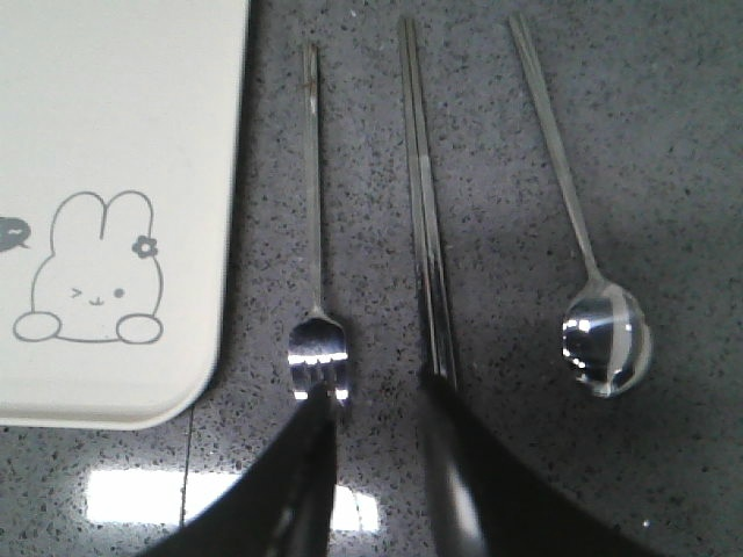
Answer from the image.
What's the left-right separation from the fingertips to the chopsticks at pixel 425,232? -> right: 2.2 centimeters
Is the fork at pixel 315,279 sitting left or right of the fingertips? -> left
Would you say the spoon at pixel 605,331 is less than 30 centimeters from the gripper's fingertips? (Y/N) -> Y
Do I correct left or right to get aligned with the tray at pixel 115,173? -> left
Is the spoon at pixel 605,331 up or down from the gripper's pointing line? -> down
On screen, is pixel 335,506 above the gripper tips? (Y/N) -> N
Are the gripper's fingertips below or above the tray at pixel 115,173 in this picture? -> below
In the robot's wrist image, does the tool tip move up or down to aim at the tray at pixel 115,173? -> up
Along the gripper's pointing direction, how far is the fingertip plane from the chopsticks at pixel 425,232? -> roughly 14.6 centimeters
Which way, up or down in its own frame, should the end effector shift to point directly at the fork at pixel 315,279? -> down
